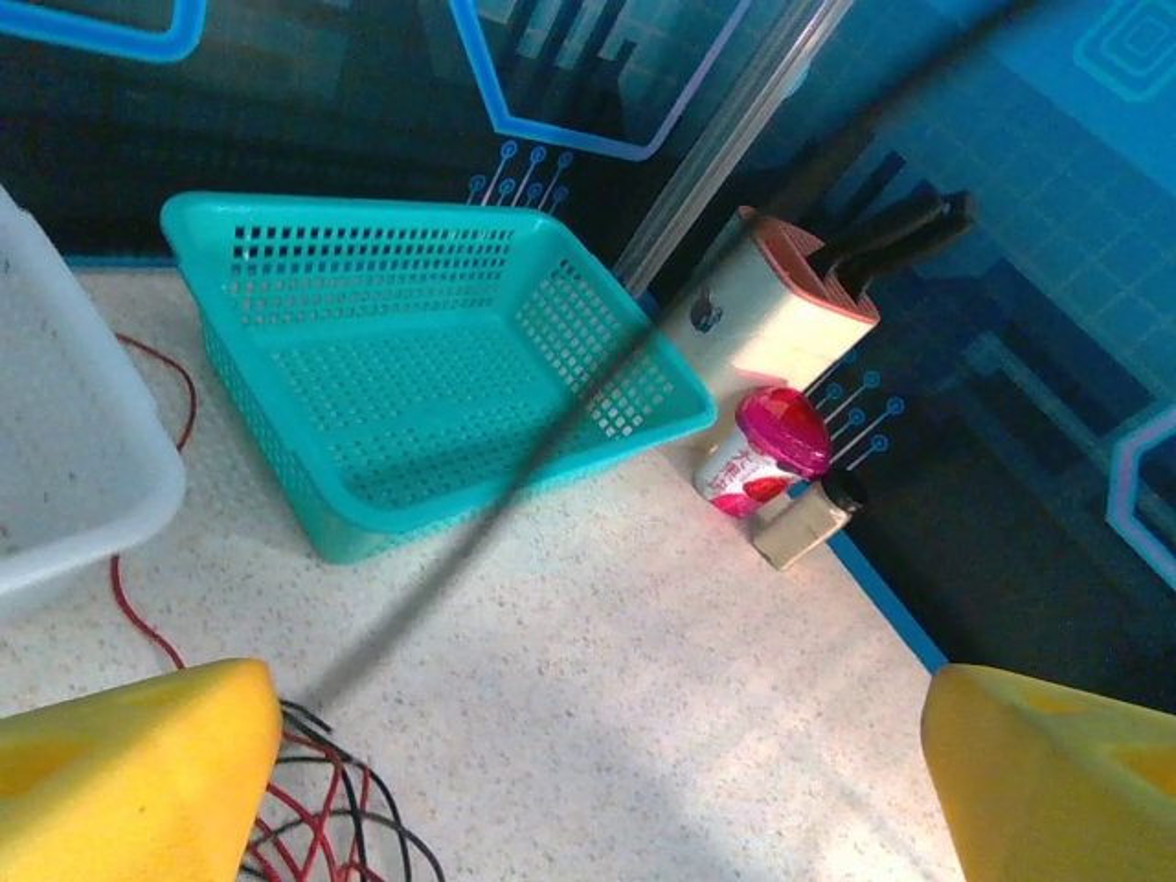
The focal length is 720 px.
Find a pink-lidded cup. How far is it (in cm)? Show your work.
Pixel: (778, 445)
Endpoints: (694, 485), (820, 415)
Span in the image = √((820 - 694)² + (485 - 415)²) = 144 px
Physical span ≈ 13.1 cm
Distance = focal length × physical span / span in the image = 720 × 13.1 / 144 = 65.5 cm
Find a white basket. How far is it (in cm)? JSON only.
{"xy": [92, 469], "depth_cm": 33.3}
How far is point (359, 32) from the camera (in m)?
0.502
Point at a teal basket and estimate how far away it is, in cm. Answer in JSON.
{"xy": [397, 344], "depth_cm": 59.8}
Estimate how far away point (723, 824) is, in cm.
46.3
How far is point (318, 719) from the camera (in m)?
0.377
